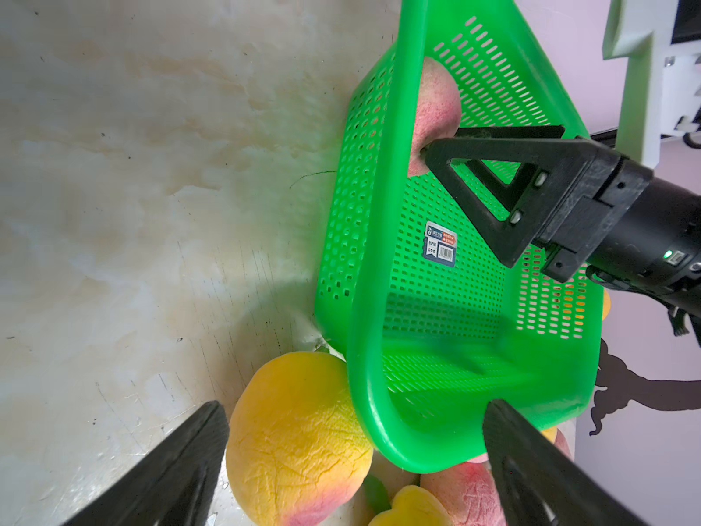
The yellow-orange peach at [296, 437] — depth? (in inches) 5.2 in
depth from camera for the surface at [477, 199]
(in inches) 6.8 in
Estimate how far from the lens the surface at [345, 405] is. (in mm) 144 mm
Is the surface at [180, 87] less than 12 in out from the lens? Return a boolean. true
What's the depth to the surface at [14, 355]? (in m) 0.121 m
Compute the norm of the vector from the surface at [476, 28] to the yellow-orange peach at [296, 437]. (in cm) 25.2 cm
